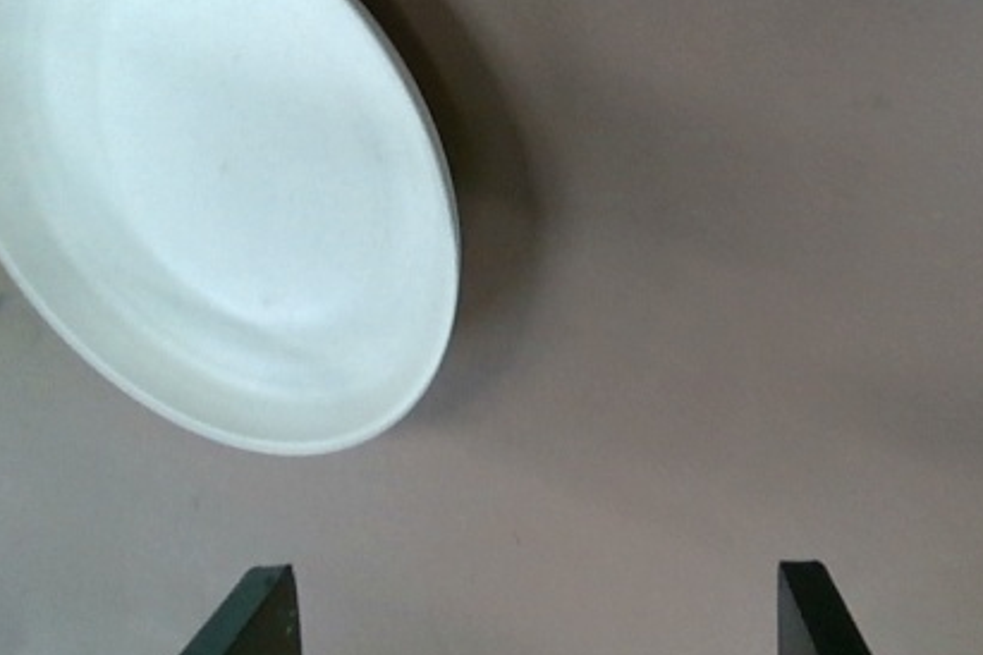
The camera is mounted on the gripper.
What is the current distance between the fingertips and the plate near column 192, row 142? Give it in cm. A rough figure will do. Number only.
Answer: 22
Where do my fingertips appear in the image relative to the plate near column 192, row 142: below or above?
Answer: below
